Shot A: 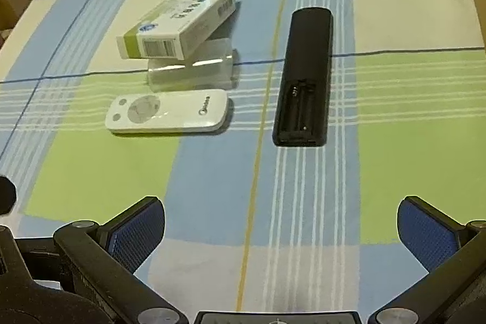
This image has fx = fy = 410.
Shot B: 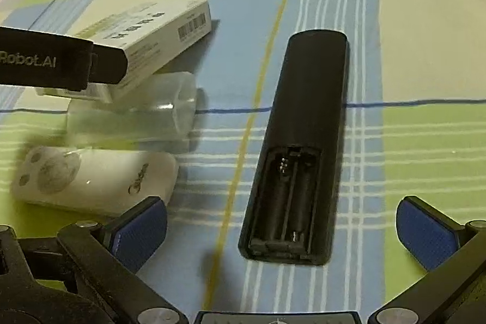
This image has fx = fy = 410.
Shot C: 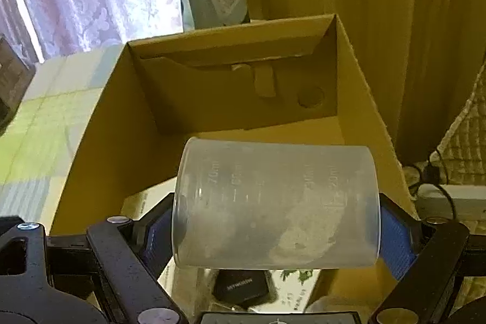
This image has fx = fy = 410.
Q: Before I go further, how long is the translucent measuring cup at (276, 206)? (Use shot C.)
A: Around 6.3 cm long.
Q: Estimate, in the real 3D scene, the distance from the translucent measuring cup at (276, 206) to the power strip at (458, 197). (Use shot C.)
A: About 63.0 cm apart.
